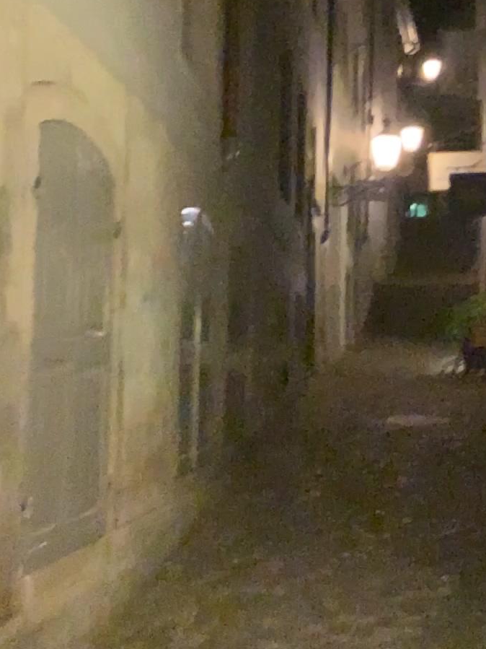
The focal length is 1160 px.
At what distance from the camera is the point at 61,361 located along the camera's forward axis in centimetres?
486

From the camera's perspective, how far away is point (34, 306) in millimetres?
4435

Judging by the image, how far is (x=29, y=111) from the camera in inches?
170

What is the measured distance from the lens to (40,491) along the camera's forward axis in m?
4.65
